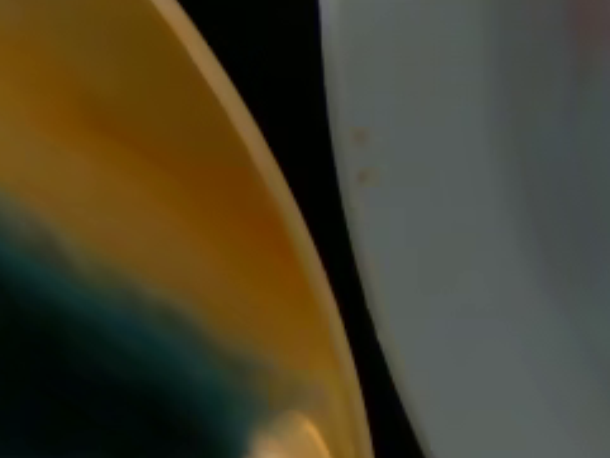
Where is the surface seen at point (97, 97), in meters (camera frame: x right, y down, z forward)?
(-0.025, -0.016, 0.103)

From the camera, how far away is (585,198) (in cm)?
8.3

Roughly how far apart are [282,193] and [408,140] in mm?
21

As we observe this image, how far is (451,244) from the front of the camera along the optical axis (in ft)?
0.28

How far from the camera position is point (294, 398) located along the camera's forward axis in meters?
0.10

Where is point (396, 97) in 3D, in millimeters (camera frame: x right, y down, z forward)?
(9, -13, 82)

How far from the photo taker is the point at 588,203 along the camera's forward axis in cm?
8.3

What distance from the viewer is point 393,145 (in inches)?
3.26

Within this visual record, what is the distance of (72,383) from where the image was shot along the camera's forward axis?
0.366 feet

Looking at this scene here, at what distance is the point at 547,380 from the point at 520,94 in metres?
0.03

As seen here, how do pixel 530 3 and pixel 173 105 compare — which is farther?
pixel 173 105

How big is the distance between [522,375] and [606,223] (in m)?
0.02

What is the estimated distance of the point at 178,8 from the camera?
0.314 ft

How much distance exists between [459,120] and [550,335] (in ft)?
0.08

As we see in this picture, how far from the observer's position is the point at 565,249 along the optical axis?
0.08m

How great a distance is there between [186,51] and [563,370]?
5.6 cm

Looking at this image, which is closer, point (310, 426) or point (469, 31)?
point (469, 31)

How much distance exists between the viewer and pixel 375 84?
3.22 inches

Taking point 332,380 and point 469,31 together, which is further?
point 332,380

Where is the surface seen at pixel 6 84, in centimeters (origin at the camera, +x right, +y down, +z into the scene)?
(-3.7, -1.8, 10.6)

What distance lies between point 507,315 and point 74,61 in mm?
60
